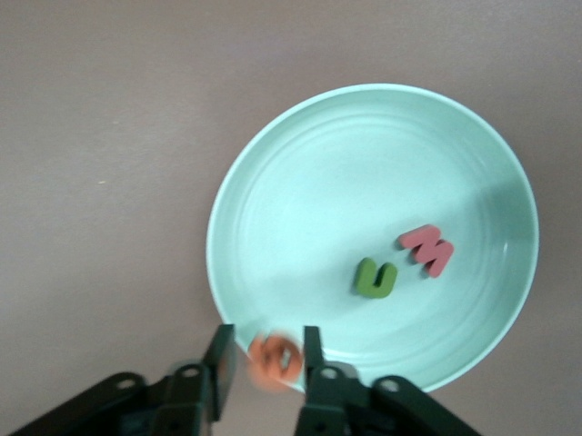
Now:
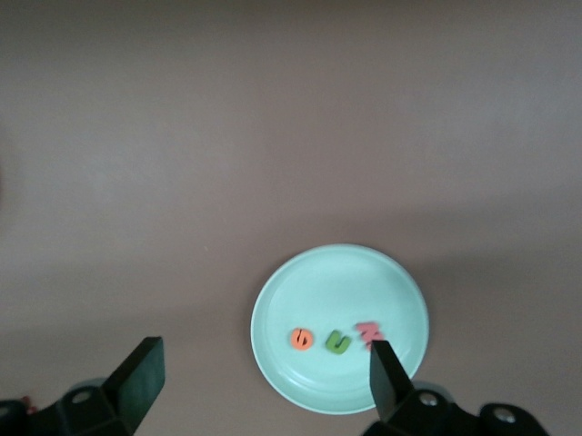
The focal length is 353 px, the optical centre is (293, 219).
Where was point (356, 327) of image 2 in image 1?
[400, 243]
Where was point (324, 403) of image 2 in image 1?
hidden
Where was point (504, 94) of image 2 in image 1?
out of view
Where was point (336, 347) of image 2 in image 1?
[374, 287]
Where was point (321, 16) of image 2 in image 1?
out of view
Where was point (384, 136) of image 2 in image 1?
out of view
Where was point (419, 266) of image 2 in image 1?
[488, 103]
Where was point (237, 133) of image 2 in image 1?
out of view
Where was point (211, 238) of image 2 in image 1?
[106, 157]
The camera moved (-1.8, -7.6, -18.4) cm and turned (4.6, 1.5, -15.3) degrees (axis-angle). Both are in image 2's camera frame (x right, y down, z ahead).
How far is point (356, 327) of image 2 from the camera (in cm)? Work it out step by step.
Same point in image 1: (400, 243)
Lens distortion: small
Without the rotation = (400, 243) rotated by (-4.6, -1.5, 15.3) degrees = (377, 297)
Disparity in y = 297 - 327 = -30 px
Pixels from centre = 297 - 219 = 78 px
Depth = (focal length × move down - pixels from centre × move ahead) / disparity = (353 × (-7.6) - 78 × (-18.4)) / (-30) = (-2682.8 - (-1435.2)) / (-30) = -1247.6 / (-30) = 41.6 cm
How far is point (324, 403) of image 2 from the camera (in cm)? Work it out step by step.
Same point in image 1: hidden, so can't triangulate
Estimated depth ≈ 41.2 cm
